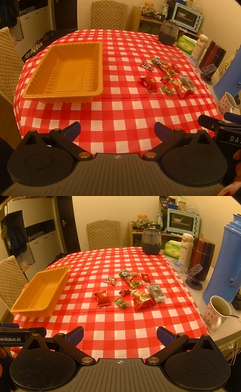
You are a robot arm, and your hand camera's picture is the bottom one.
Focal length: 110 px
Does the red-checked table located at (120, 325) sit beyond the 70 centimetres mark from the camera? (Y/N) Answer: N
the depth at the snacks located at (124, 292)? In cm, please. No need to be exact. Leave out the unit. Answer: 38
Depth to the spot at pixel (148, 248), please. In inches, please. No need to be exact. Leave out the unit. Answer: 25
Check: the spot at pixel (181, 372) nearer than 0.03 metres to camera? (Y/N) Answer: N
